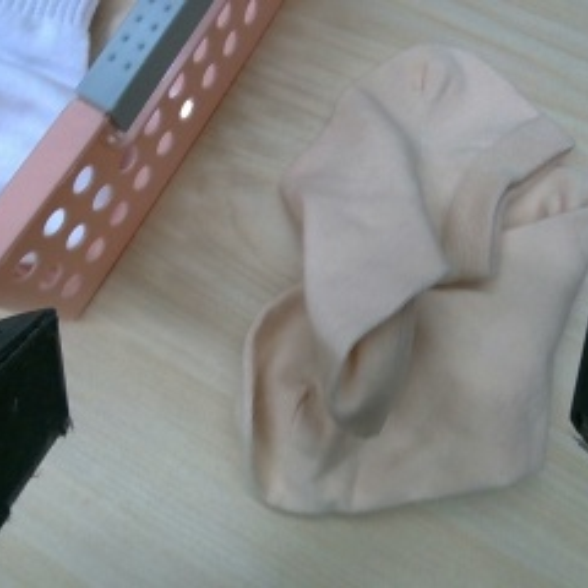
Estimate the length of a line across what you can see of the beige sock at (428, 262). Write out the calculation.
Real size: about 17.4 cm
Opposite edges: (360, 510), (483, 63)
Size in pixels = sqrt((483 - 360)^2 + (510 - 63)^2) = 464 px
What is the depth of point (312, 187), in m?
0.19
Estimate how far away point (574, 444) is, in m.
0.18
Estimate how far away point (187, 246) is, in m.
0.20
